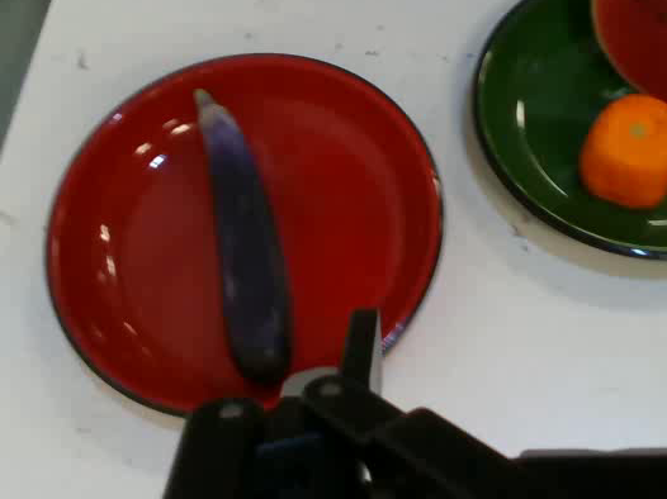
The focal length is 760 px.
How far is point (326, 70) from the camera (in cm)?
51.1
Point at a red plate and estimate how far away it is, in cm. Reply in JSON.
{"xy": [345, 162], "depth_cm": 51.2}
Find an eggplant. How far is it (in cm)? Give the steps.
Pixel: (249, 246)
Endpoints: (231, 115), (267, 382)
Size in pixels = √((267 − 231)² + (382 − 115)²) = 269 px
Actual size ≈ 17.4 cm
Distance = focal length × actual size / size in pixels = 760 × 17.4 / 269 = 49.2 cm
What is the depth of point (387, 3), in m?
0.576
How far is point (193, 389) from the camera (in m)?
0.442
